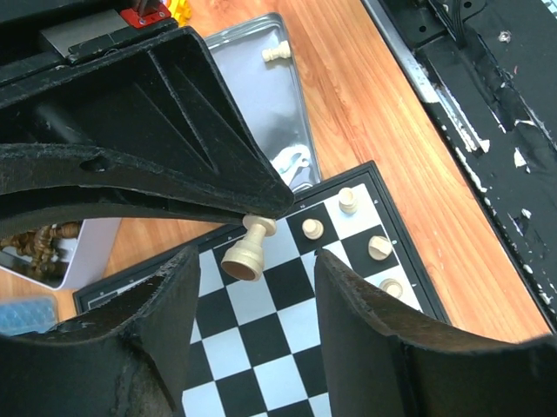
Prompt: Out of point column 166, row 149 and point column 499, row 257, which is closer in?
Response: Point column 166, row 149

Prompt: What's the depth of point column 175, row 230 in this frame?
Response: 37.3 centimeters

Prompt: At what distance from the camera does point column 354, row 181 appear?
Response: 31.8 centimeters

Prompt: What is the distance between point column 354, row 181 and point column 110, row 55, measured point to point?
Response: 23.5 centimeters

